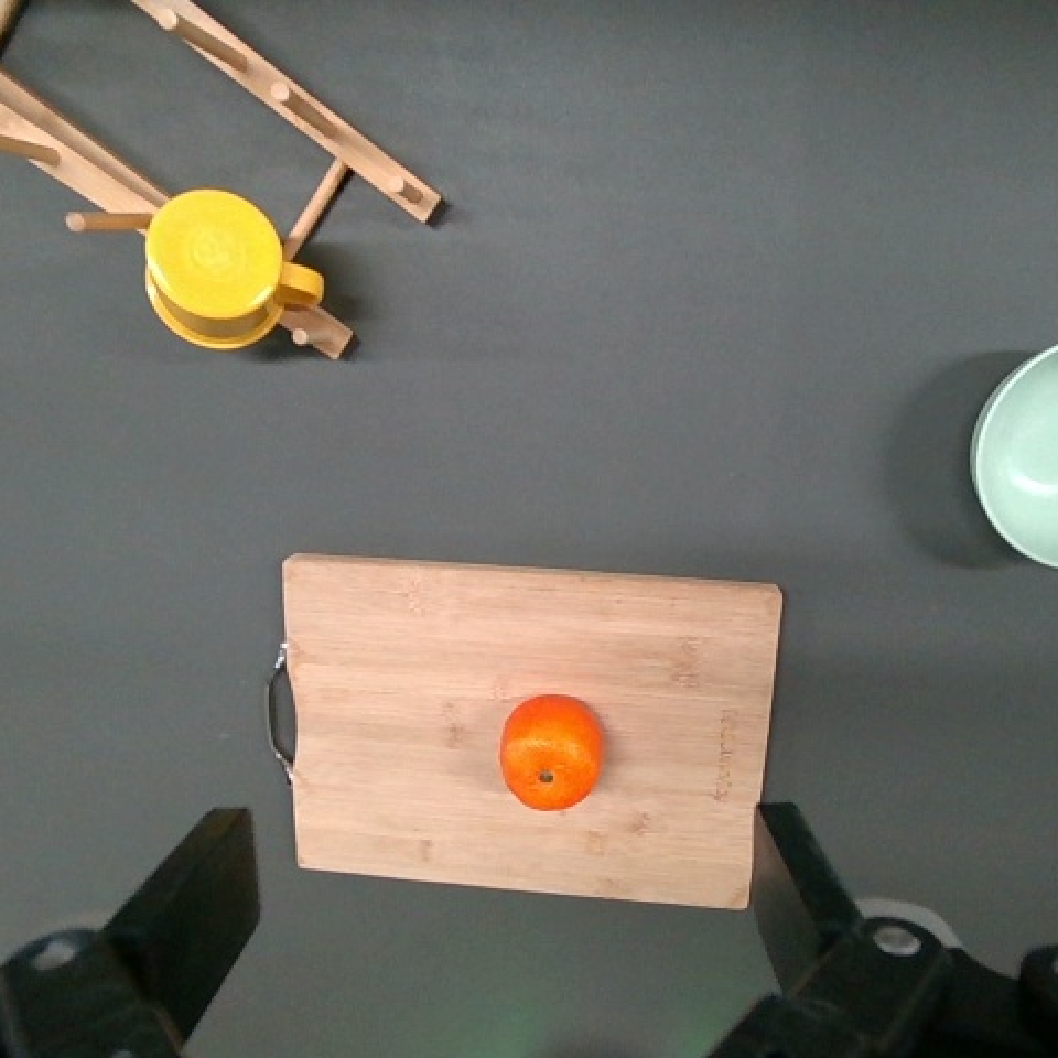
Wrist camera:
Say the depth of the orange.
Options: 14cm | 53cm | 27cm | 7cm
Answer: 53cm
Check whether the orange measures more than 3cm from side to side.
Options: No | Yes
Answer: Yes
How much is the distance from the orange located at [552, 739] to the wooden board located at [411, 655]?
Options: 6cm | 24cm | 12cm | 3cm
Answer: 12cm
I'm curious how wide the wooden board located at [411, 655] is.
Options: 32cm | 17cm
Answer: 32cm
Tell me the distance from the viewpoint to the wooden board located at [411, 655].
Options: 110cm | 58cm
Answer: 58cm
